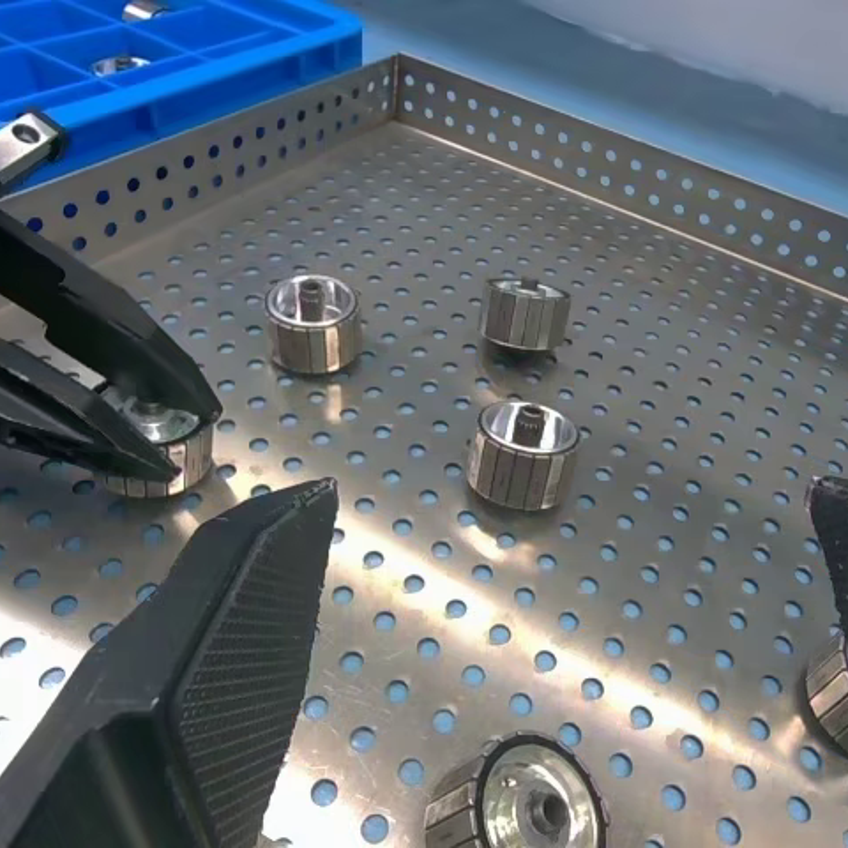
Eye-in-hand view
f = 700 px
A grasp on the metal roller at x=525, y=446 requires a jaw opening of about four centimetres.
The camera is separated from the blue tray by thirty-eight centimetres.
